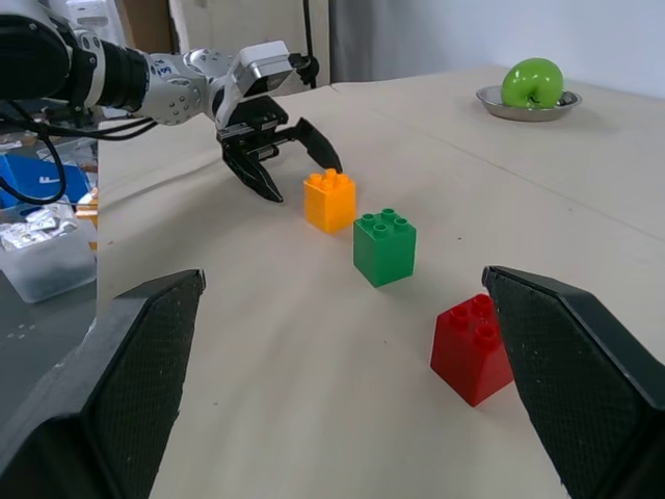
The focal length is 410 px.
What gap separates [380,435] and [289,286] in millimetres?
125

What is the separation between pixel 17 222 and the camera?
1.33 meters

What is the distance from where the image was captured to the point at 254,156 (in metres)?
0.39

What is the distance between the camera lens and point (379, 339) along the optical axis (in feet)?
0.79

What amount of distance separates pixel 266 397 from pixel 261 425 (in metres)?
0.02

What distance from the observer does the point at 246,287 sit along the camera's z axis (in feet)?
0.94

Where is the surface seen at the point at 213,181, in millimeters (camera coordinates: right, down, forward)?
(-121, -71, 436)

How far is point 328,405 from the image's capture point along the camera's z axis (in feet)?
0.67

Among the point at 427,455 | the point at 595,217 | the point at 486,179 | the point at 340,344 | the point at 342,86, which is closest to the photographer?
the point at 427,455

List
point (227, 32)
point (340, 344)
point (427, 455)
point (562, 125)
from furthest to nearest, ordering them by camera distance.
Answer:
1. point (227, 32)
2. point (562, 125)
3. point (340, 344)
4. point (427, 455)

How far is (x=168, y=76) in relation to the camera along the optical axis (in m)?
0.37

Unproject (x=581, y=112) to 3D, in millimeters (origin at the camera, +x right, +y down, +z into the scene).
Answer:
(369, -196, 590)

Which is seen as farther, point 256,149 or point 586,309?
point 256,149

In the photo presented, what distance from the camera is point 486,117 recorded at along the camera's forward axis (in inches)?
23.08

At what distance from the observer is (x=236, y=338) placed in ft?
0.81

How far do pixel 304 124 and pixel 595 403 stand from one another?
387 mm

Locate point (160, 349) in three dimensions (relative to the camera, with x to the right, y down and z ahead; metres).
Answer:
(-0.031, 0.019, 0.075)

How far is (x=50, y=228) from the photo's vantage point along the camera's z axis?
1299 millimetres

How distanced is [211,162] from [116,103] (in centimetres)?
13.5

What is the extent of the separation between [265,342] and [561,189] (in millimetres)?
316

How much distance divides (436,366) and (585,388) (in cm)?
15.6

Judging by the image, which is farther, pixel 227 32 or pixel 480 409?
pixel 227 32

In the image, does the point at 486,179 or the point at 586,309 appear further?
the point at 486,179
